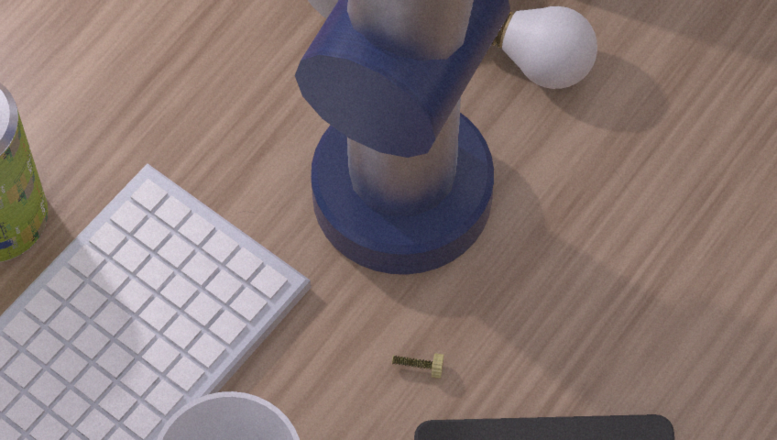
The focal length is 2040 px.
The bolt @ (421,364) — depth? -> 120.0 centimetres.
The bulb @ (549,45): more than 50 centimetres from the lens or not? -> Yes.
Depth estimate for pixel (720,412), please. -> 119.6 centimetres.
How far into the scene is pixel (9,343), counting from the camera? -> 119.8 centimetres.
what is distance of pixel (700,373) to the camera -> 120.7 centimetres.
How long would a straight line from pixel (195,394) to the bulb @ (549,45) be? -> 30.6 centimetres.
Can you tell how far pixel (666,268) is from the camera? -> 123.9 centimetres.
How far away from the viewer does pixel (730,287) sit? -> 123.3 centimetres.
